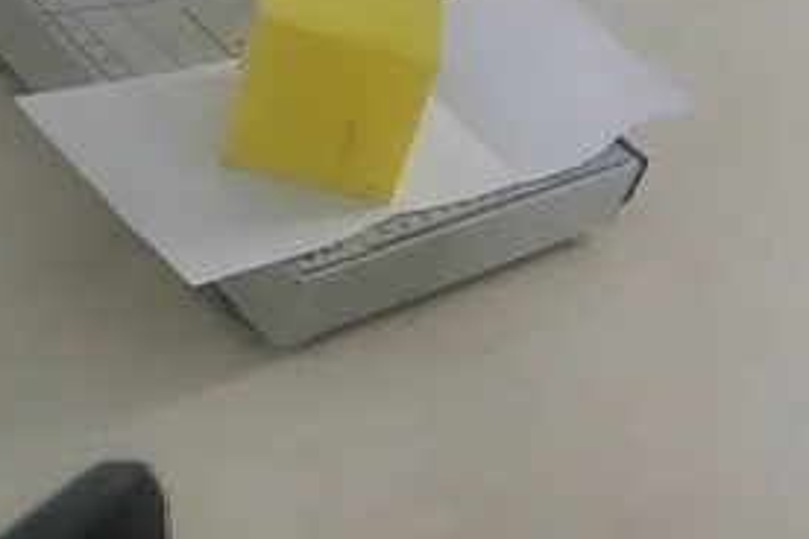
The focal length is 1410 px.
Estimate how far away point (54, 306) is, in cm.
45.4
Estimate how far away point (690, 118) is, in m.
0.686
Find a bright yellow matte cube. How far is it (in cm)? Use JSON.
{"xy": [344, 42], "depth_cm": 44.9}
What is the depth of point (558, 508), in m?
0.458
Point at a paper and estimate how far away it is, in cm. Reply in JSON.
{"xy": [540, 86], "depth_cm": 56.9}
